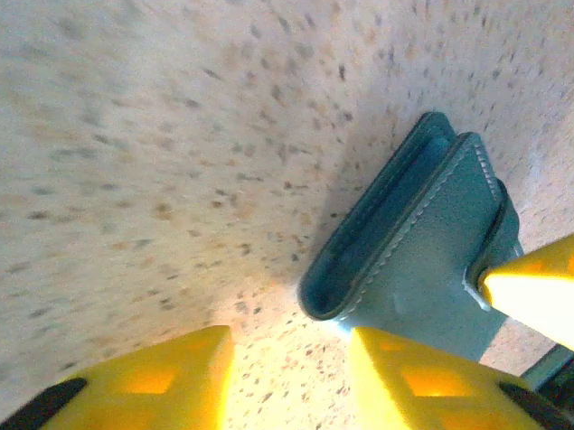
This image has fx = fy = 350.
Q: Depth reading at pixel column 462, row 291?
A: 4.9 inches
Q: Work out whether pixel column 517, row 60 or pixel column 302, row 292 is the more distant one.
A: pixel column 517, row 60
Q: Tell me the distance from the camera to pixel column 404, row 363.
A: 2.8 inches
Q: how far between pixel column 362, row 45 and pixel column 57, row 256
A: 3.4 inches
Q: Seen from the camera, which is farther off, pixel column 486, row 14 or pixel column 362, row 45?
A: pixel column 486, row 14
Q: Camera-to-pixel column 57, row 256 range?
A: 2.8 inches
Q: Judging from the image, how far is pixel column 302, row 292 from pixel column 517, row 60?
A: 4.6 inches
